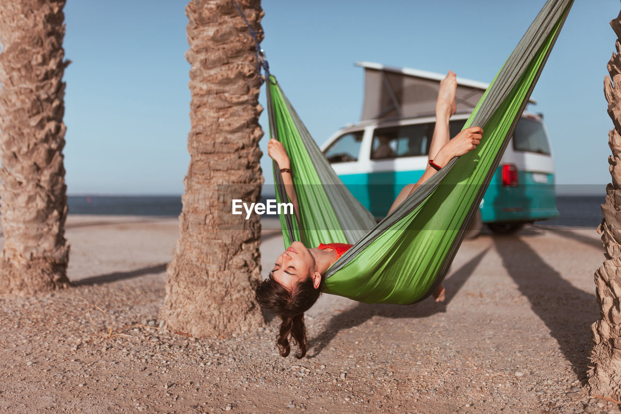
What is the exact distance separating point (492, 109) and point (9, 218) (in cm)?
412

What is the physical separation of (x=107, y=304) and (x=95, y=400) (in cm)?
184

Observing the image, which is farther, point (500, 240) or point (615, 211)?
point (500, 240)

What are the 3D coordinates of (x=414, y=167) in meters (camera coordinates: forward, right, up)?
(6.86, 1.69, 0.64)

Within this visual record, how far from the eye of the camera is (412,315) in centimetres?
359

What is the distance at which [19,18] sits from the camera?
3838 mm

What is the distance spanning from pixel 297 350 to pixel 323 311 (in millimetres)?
991

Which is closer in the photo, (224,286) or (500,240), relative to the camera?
(224,286)

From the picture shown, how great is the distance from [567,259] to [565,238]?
2.62m

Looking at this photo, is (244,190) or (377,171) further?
(377,171)

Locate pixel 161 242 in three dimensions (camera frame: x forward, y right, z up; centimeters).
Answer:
(856, -301, -72)

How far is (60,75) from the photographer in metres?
4.09

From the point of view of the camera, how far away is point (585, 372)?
90.6 inches

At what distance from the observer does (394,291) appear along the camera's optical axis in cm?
245

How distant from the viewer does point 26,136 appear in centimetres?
389

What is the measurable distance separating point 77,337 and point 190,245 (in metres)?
0.96

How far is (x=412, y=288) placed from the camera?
2469 millimetres

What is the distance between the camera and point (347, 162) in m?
7.59

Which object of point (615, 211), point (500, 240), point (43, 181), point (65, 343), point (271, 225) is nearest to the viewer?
point (615, 211)

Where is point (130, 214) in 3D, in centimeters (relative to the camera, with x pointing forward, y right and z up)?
(3042, -1295, -52)

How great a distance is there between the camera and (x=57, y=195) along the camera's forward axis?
13.3ft

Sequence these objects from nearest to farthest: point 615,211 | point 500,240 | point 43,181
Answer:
point 615,211 < point 43,181 < point 500,240

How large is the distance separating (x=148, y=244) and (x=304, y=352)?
20.7 ft
